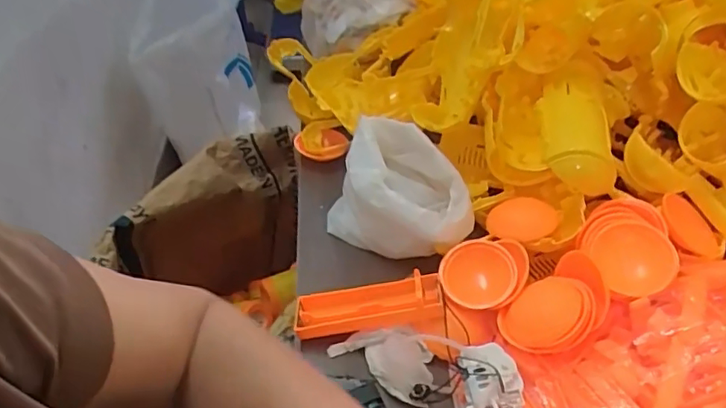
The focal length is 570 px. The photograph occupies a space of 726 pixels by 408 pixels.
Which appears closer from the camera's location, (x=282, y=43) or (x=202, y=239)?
(x=282, y=43)

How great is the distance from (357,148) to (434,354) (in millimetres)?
195

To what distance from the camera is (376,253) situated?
0.49 metres

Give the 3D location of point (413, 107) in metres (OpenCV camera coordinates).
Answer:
(0.046, -0.087, 0.516)

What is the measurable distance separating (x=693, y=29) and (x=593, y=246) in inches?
7.78

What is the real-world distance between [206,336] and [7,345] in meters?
0.11

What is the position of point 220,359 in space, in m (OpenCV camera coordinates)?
(-0.079, 0.086, 0.315)

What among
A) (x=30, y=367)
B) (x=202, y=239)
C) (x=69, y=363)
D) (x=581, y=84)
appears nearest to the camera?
(x=30, y=367)

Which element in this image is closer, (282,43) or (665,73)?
(665,73)

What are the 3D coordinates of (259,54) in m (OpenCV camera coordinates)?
(-0.366, -0.529, 2.016)

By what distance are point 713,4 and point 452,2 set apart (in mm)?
216

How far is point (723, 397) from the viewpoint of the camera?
0.34 m

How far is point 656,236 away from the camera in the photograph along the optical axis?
392 millimetres

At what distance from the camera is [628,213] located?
411mm

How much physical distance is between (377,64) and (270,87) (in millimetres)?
1422

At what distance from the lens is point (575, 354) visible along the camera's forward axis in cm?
38.3

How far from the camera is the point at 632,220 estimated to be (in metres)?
0.41

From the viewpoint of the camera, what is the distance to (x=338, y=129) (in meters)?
0.59

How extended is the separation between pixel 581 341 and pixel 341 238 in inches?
8.66

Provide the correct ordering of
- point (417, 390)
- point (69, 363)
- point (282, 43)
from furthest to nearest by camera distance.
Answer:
point (282, 43) → point (417, 390) → point (69, 363)

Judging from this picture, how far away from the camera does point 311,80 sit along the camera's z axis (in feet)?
2.16

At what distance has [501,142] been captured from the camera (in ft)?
1.52

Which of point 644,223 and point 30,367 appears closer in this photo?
point 30,367
